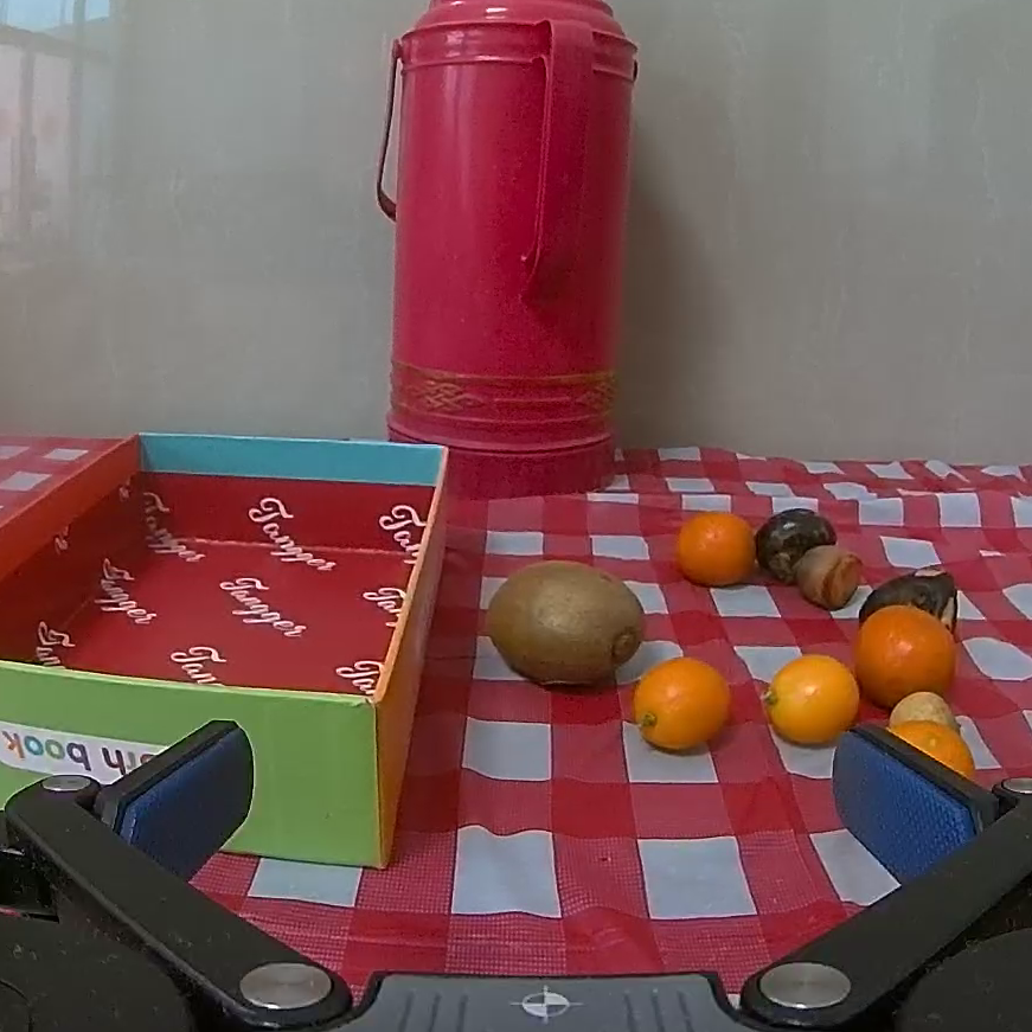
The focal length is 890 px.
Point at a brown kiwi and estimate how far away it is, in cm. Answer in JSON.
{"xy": [562, 621], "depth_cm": 33.1}
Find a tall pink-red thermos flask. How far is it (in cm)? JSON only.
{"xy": [517, 65], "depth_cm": 45.5}
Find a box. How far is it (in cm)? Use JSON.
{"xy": [260, 584], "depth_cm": 40.8}
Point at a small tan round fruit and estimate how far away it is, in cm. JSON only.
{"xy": [924, 706], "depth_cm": 29.1}
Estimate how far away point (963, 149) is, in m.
0.625
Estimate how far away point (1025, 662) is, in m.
0.367
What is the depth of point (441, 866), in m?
0.242
